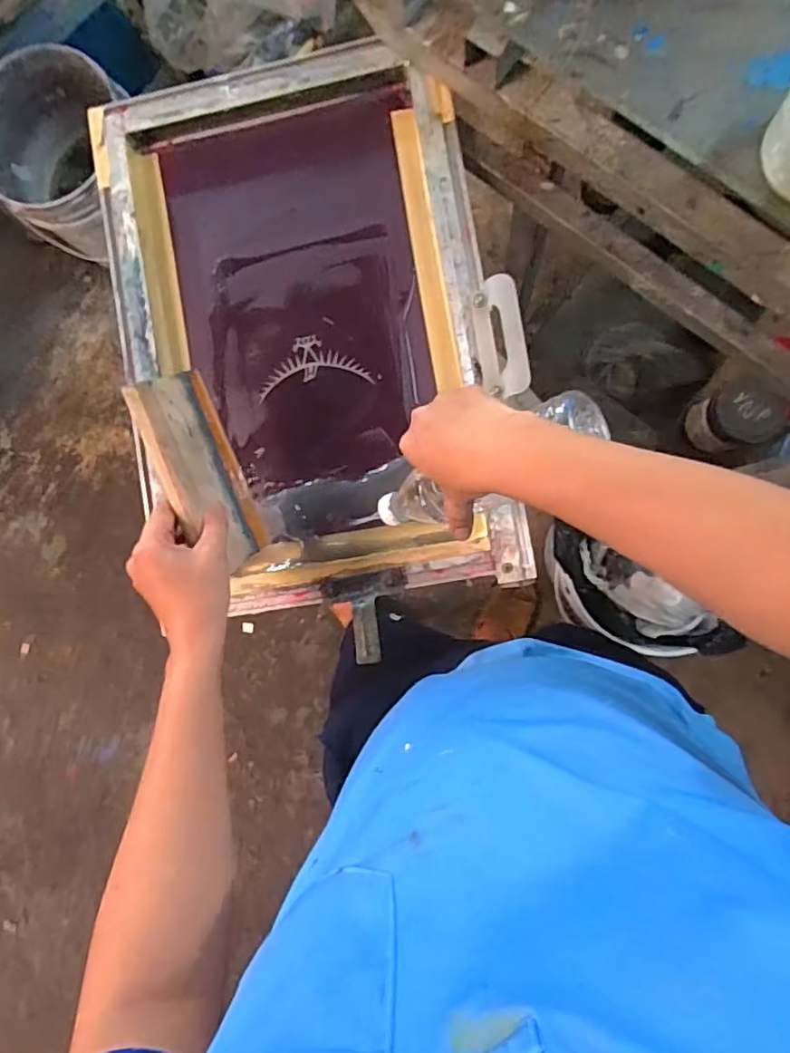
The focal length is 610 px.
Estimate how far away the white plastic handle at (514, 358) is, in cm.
60.5
